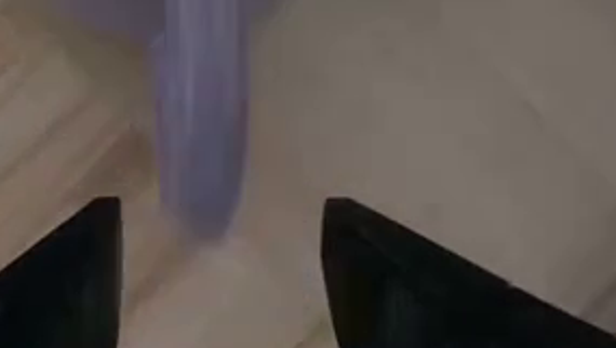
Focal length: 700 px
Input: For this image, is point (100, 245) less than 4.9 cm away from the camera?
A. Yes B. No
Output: B
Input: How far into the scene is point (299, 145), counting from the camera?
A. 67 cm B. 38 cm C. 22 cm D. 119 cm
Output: C
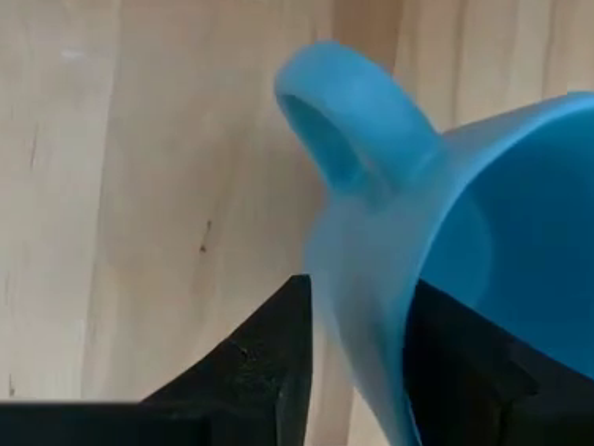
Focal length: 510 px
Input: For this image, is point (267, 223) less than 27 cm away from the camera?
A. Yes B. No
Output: A
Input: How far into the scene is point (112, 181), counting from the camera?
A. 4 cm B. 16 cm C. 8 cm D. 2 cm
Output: B
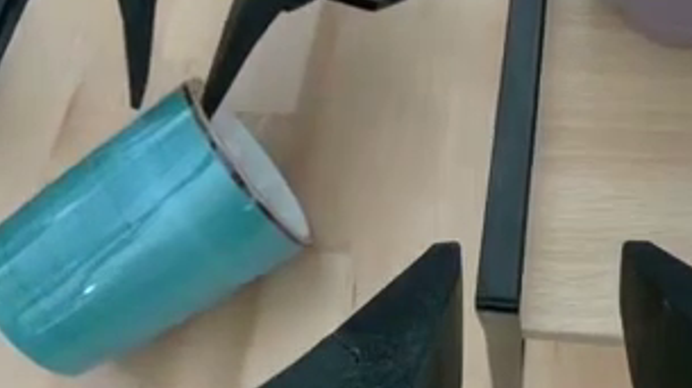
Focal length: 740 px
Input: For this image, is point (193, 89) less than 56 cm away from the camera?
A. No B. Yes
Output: B
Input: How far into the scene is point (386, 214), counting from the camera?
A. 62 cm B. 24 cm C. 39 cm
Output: C
